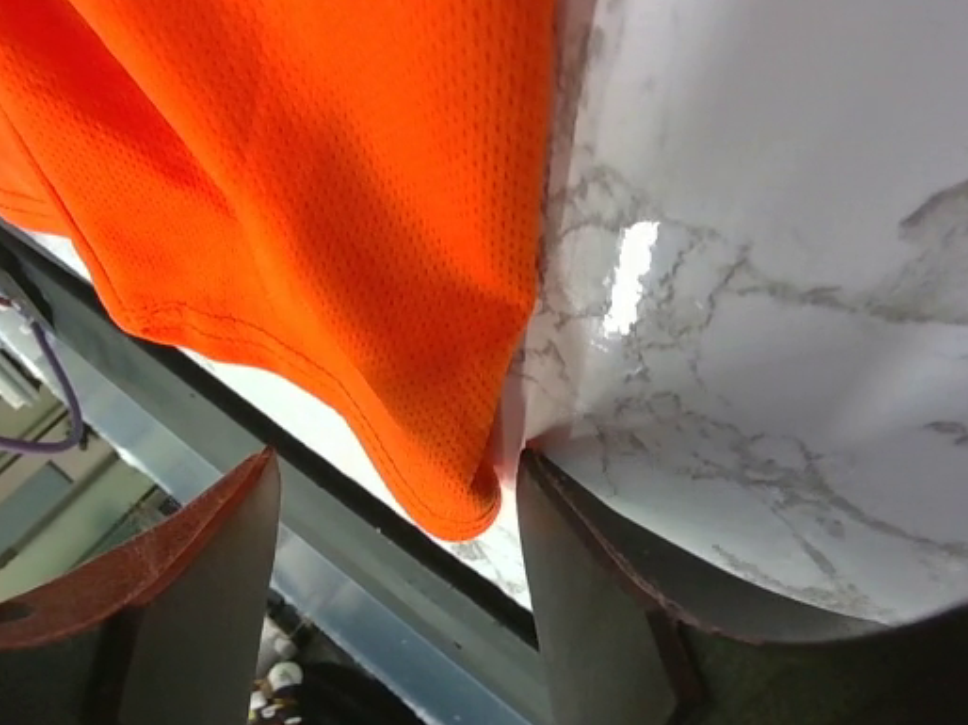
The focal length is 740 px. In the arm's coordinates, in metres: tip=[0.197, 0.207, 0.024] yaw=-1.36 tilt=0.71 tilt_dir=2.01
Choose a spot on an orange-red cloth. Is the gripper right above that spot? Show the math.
Orange-red cloth: pixel (279, 117)
Going straight down, the gripper lands at: (397, 471)
Error right in the image ≈ -0.026 m
Error up in the image ≈ 0.069 m
Image right, in the arm's axes = (cos(yaw), sin(yaw)) = (cos(-1.36), sin(-1.36)) = (0.209, -0.978)
Image up, in the arm's axes = (-sin(yaw), cos(yaw)) = (0.978, 0.209)
Move = error right × image right + error up × image up = -0.026 × (0.209, -0.978) + 0.069 × (0.978, 0.209) = (0.062, 0.040) m
Target = tip + move = (0.197, 0.207) + (0.062, 0.040) = (0.259, 0.247) m
Length of the move = √(0.062² + 0.040²) = 0.074 m
Lined up (within 0.02 m)? 0.074 ≥ 0.02, so no
